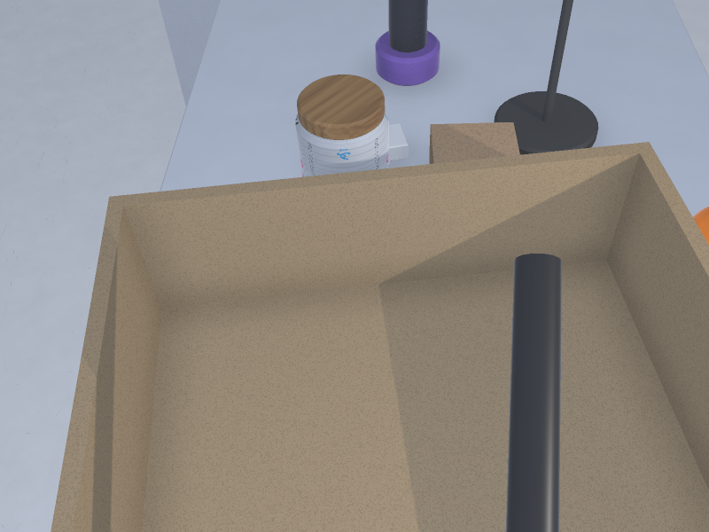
Between pixel column 520, row 497 and pixel column 75, row 351, the one lying at greater depth is pixel column 75, row 351.
In camera coordinates, pixel column 121, row 279 has a depth of 20.0 inches.
Measured from the camera, pixel column 513, row 44 is 33.9 inches away.
Checking pixel column 614, row 65 against pixel column 707, row 25, the one with less depth is pixel column 614, row 65.
